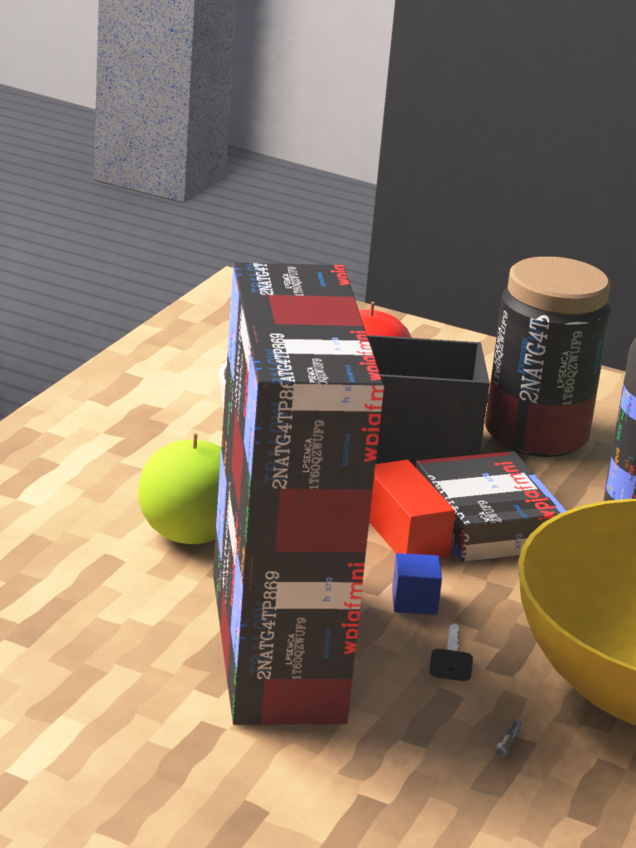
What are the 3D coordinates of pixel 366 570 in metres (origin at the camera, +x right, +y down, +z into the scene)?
(0.030, 0.092, 1.196)

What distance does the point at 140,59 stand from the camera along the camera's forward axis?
3.74 metres

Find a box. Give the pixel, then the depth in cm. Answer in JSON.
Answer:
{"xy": [490, 502], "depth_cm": 122.8}

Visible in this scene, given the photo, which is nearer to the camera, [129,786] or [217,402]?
[129,786]

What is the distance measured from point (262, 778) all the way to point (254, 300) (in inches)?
10.07

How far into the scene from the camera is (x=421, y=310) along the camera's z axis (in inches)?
134.41

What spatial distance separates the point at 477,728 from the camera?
3.472ft

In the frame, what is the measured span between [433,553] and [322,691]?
19.7cm

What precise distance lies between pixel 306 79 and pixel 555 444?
2775mm

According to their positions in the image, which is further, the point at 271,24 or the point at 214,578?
the point at 271,24

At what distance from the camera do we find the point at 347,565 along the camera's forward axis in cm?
100.2

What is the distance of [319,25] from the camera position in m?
3.94

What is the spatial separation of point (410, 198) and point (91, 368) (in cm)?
197.8

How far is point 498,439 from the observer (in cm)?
135.4

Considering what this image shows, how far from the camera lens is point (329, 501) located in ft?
3.22

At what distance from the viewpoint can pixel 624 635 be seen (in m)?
1.14

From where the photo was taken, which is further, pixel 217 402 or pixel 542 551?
pixel 217 402

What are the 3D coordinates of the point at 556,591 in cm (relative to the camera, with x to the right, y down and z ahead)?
(14.2, 10.0, 113.1)

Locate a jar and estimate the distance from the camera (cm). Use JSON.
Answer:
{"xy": [548, 356], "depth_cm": 130.8}
